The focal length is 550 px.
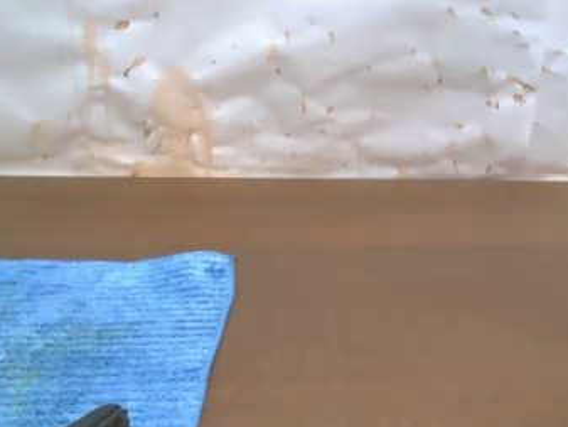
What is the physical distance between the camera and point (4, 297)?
0.425 meters

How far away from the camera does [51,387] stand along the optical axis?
342 mm

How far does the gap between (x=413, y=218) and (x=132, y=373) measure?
0.997ft

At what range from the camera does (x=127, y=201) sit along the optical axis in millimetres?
573

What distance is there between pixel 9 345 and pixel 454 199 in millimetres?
423

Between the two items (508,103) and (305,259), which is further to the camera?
(508,103)

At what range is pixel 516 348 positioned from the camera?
362mm

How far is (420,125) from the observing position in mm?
599

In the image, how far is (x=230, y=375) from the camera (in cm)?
34.8

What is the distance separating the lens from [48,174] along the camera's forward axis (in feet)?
2.095

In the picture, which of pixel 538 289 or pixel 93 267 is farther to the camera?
pixel 93 267

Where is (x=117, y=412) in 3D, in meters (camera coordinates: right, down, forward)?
(-0.029, 0.035, 0.099)

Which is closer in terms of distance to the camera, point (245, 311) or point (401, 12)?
point (245, 311)

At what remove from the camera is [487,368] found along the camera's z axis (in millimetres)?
346

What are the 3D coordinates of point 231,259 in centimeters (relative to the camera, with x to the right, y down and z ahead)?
(-4.1, 3.8, 45.8)

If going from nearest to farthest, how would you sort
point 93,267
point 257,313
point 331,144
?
1. point 257,313
2. point 93,267
3. point 331,144

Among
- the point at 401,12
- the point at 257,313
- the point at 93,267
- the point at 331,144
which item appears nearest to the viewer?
the point at 257,313

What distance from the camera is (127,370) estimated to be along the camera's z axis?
0.353 metres

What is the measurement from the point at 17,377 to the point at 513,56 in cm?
53.2

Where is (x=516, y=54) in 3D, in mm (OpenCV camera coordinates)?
(249, -170, 564)

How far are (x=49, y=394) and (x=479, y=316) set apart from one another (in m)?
0.291

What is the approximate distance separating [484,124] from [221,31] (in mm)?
299

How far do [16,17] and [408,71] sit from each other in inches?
15.44
